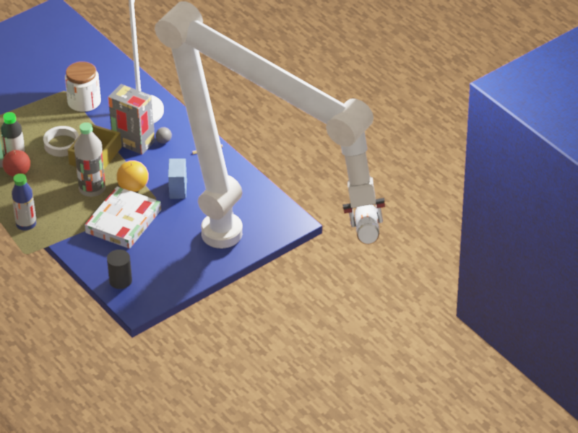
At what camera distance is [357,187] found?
4.833 meters

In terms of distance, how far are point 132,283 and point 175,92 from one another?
193.9 cm

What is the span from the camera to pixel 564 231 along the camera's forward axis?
551.8cm

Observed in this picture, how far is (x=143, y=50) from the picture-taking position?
712.2 centimetres

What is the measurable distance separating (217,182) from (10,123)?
24.83 inches

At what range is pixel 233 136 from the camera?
679.4 centimetres

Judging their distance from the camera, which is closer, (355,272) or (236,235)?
(236,235)

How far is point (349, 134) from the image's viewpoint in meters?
4.765

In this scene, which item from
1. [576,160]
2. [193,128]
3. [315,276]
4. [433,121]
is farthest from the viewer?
[433,121]

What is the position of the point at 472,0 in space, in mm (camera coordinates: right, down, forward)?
(641, -754, 7300)

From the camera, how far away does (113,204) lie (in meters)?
5.273

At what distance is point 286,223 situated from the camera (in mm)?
5259

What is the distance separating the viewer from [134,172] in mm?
5301

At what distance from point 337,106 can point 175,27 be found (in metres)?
0.409

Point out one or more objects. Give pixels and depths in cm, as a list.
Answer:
- bottle (89, 162): 526.0 cm

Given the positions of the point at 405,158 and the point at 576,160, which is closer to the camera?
the point at 576,160

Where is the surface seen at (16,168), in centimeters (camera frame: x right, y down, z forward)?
(-69.7, -12.3, 535.5)

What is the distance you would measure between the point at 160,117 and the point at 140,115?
0.193m
